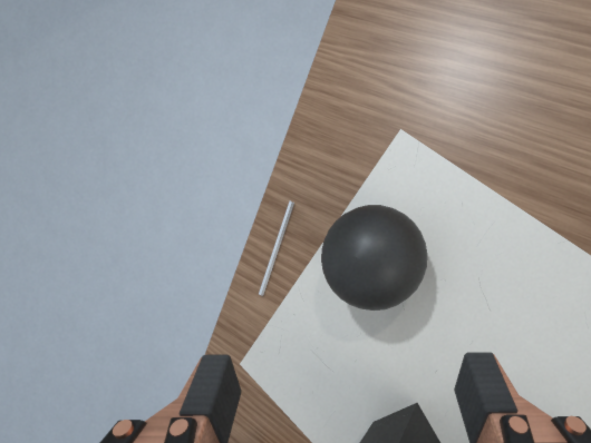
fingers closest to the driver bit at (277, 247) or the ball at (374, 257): ball
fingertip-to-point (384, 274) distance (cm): 8
